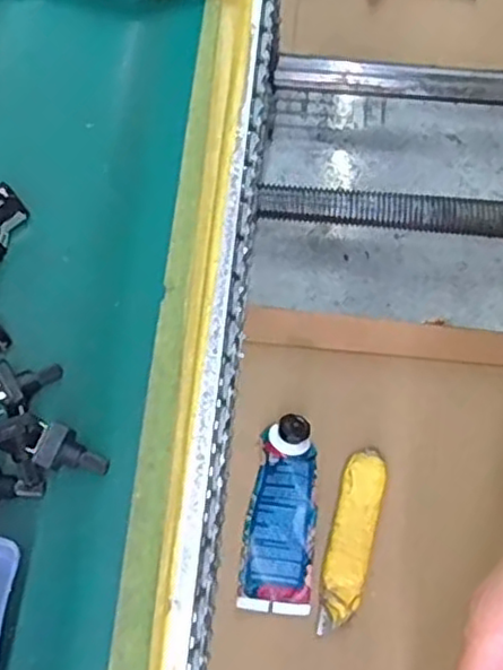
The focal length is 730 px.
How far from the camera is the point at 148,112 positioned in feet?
1.096

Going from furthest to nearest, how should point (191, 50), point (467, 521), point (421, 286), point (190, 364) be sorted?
point (421, 286) → point (467, 521) → point (191, 50) → point (190, 364)

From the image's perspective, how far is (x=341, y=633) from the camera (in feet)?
1.189

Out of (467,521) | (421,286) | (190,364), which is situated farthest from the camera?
(421,286)

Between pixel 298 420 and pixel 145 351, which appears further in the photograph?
pixel 298 420

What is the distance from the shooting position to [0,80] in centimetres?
35.5

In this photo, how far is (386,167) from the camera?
1.490 ft

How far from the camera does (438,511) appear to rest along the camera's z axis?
0.378 m

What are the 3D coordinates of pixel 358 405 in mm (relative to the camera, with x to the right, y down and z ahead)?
(60, 39, 398)

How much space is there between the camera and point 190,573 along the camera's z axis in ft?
0.909

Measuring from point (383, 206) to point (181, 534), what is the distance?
0.221 meters

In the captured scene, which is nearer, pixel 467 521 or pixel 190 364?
pixel 190 364

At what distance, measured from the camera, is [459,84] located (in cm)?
42.9

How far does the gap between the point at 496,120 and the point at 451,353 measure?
16.7 centimetres

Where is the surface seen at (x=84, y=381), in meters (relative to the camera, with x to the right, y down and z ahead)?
(-0.068, 0.019, 0.297)

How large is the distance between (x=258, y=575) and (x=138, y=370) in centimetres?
13.9

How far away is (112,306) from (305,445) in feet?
0.438

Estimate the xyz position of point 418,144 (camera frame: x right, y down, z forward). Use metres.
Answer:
(0.107, -0.121, 0.460)

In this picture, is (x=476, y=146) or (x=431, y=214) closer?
(x=431, y=214)

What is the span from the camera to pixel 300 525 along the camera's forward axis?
372 mm

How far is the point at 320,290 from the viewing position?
1.400ft

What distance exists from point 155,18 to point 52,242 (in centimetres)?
12.3

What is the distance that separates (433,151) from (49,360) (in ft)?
0.926
